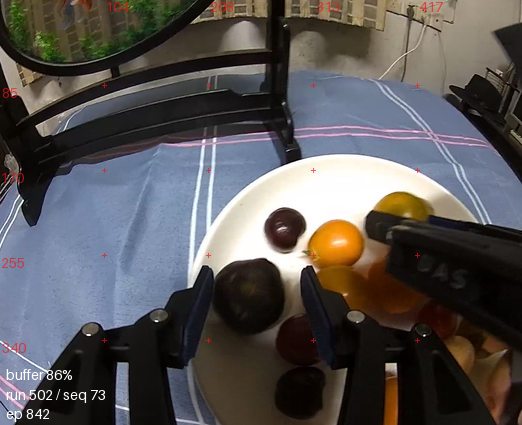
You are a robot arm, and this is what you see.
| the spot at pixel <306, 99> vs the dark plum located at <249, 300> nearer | the dark plum located at <249, 300> |
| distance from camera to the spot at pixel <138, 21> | 0.146 m |
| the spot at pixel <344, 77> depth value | 0.371 m |
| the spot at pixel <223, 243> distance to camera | 0.154 m |
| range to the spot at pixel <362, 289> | 0.124 m |
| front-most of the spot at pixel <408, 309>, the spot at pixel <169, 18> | the spot at pixel <408, 309> |
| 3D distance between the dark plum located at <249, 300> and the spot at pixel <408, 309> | 0.106 m |
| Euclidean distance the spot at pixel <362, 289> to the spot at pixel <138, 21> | 0.284 m |
